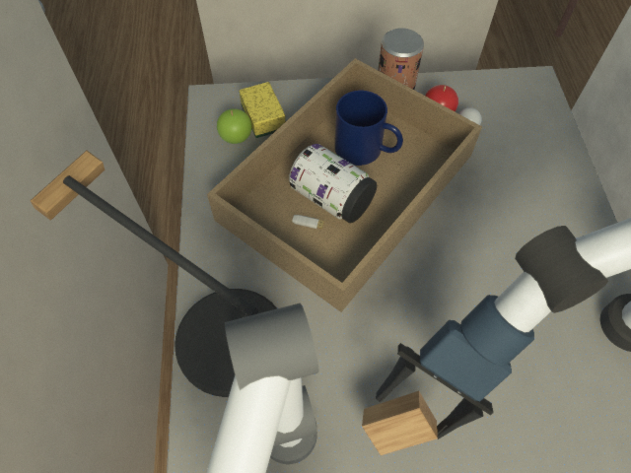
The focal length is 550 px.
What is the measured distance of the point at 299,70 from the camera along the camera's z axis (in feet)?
4.962

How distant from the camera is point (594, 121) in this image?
1.139 meters

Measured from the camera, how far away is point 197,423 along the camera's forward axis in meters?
0.743

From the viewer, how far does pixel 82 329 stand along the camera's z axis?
0.994 meters

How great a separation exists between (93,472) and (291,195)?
61.8cm

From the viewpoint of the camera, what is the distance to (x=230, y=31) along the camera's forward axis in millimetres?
1385

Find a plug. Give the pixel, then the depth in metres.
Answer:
(308,222), 0.892 metres

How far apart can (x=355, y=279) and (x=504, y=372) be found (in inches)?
9.74

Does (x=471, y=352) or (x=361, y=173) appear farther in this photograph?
(x=361, y=173)

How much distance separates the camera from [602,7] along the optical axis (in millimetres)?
2313

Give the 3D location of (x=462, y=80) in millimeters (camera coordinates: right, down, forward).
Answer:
(285, -302, 1071)

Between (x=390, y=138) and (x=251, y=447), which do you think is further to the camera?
(x=390, y=138)

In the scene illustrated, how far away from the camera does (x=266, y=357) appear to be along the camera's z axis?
0.409 m

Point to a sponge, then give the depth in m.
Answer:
(262, 108), 0.981 m

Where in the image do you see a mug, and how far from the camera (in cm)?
(363, 139), 90.2 cm

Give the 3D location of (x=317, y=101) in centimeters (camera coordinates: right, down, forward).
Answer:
(0.4, -23.2, 94.9)

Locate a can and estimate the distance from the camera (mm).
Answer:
(401, 55), 950 mm

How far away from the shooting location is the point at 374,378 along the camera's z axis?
2.538 feet

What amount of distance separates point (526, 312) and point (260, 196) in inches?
19.68

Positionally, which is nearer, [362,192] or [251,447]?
[251,447]

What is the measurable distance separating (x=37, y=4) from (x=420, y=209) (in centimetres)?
70.1
